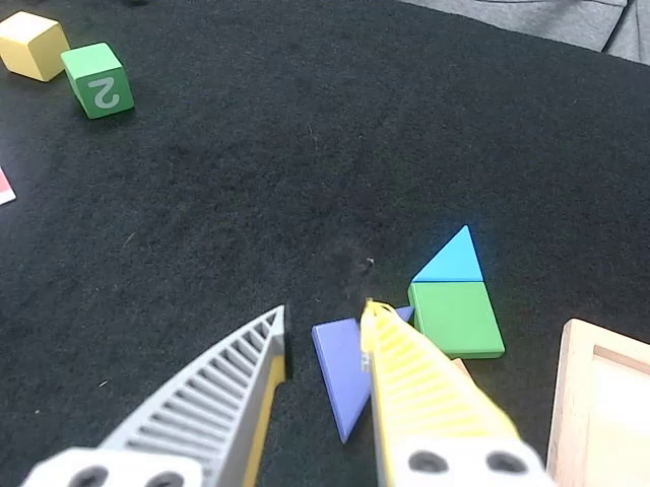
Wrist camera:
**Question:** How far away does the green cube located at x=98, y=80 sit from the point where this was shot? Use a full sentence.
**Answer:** The z-distance from the camera to the green cube located at x=98, y=80 is 256 mm.

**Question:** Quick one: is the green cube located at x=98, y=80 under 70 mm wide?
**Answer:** Yes

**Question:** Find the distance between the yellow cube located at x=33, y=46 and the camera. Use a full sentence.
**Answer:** The yellow cube located at x=33, y=46 appears at a camera distance of 267 mm.

